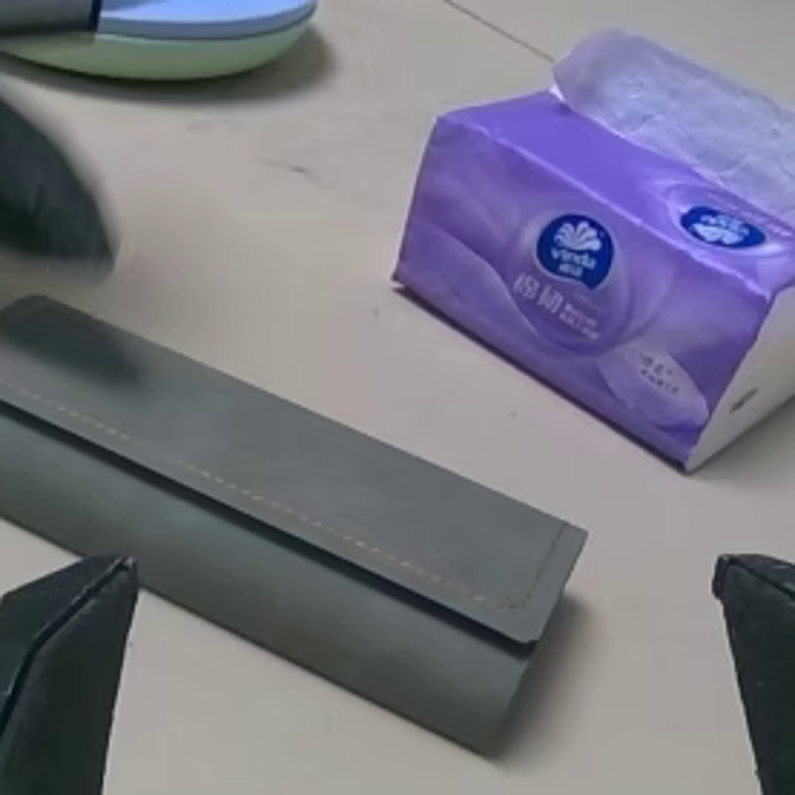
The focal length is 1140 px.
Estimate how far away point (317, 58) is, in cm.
55.7
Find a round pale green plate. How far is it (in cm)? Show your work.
Location: (139, 55)
Edge pixels: (31, 63), (291, 48)
Size in the image = √((291 - 31)² + (63 - 48)²) = 260 px
True size ≈ 11.3 cm
Depth = focal length · true size / size in the image = 1140 · 11.3 / 260 = 49.5 cm
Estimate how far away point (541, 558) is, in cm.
25.2
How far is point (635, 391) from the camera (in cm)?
33.6
